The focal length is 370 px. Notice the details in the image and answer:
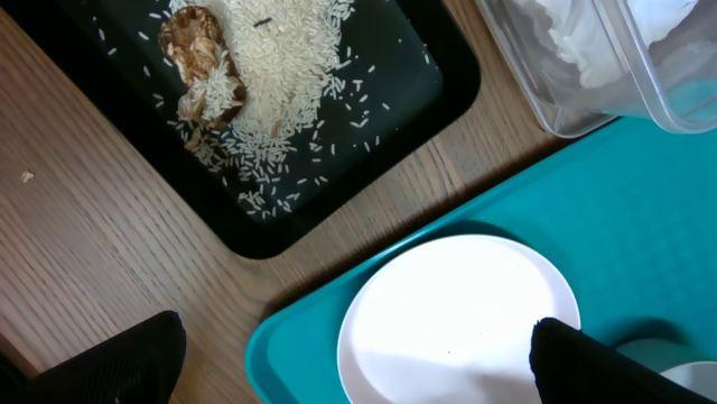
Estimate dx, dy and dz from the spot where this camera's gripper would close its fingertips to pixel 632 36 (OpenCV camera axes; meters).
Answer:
(0.116, -0.104, 0.057)

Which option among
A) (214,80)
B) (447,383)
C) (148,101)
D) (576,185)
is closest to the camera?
(214,80)

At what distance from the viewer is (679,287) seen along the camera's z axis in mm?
298

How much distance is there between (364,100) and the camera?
0.802 feet

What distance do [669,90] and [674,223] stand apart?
10.7 centimetres

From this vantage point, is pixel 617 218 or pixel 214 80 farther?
pixel 617 218

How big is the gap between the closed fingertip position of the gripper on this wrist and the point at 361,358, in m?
0.21

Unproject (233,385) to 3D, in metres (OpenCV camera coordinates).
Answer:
(-0.104, 0.148, 0.294)

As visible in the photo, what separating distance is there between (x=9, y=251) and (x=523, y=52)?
0.38 meters

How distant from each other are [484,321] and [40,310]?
0.34m

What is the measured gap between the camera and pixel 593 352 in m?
0.07

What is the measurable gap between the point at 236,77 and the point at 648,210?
0.32 meters

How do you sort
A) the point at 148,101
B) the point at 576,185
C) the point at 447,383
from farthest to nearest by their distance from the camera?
the point at 447,383 → the point at 576,185 → the point at 148,101

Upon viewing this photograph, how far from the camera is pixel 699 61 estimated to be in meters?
0.25

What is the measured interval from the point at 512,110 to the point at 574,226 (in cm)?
10.3

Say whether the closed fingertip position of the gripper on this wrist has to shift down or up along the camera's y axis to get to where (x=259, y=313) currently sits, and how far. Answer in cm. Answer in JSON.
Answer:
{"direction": "down", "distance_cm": 5.1}

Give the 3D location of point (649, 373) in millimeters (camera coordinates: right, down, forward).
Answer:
(53, 31, 66)

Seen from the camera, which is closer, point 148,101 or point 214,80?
point 214,80

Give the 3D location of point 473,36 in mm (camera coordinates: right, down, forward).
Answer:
(75, -112, 242)

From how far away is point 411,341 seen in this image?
29.1 cm

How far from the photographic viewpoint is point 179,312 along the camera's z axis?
0.28 m

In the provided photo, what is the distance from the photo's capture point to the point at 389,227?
0.27m

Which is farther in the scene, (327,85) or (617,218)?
(617,218)

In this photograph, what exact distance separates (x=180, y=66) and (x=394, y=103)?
0.437 ft

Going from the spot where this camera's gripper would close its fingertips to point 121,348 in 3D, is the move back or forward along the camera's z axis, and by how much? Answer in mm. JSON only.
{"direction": "back", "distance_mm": 24}

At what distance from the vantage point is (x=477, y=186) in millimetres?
269

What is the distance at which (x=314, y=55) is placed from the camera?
0.766ft
